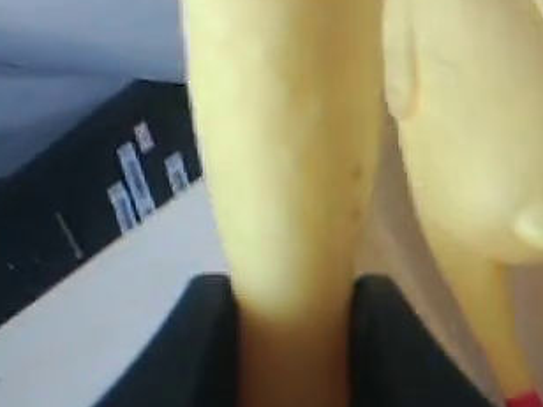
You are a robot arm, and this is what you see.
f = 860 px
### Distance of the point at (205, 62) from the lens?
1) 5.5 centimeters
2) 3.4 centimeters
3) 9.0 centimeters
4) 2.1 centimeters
3)

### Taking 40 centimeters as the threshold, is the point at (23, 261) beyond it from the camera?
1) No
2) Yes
2)

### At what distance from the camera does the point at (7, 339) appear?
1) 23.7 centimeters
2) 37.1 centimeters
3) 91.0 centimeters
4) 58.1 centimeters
4)

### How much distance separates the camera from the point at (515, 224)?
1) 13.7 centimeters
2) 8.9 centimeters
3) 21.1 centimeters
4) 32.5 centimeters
4)

